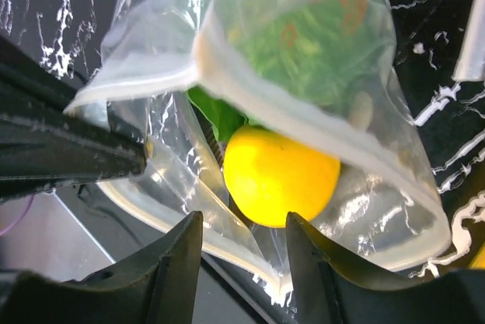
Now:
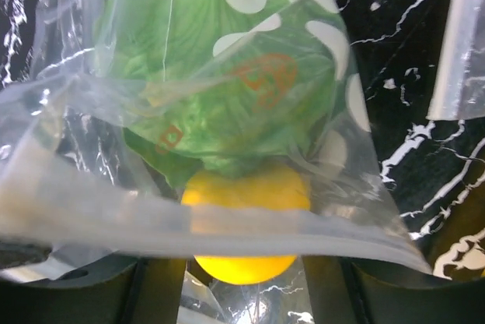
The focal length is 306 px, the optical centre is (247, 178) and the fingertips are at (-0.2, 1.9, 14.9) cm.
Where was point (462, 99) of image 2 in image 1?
out of view
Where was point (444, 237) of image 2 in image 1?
[463, 193]
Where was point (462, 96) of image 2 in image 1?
out of view
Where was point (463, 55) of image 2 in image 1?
out of view
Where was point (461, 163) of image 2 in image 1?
[483, 123]
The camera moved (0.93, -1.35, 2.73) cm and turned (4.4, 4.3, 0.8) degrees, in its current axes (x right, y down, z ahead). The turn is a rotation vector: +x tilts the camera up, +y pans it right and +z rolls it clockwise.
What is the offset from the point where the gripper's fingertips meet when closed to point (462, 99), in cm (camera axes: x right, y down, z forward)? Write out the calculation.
In image 1: out of view, so can't triangulate
Depth ~ 16.0 cm
Right of the camera ~ 11.4 cm
Down from the camera ~ -4.2 cm
Offset = (right, down, depth) - fingertips = (11.4, -4.2, 16.0) - (-0.2, 1.9, 14.9) = (11.6, -6.1, 1.1) cm
Between the fingers? no
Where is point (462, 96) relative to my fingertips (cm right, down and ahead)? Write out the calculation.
In image 1: out of view, so can't triangulate
Depth ~ 16.0 cm
Right of the camera ~ 11.5 cm
Down from the camera ~ -4.4 cm
Offset = (right, down, depth) - fingertips = (11.5, -4.4, 16.0) - (-0.2, 1.9, 14.9) = (11.7, -6.3, 1.1) cm
Between the fingers? no
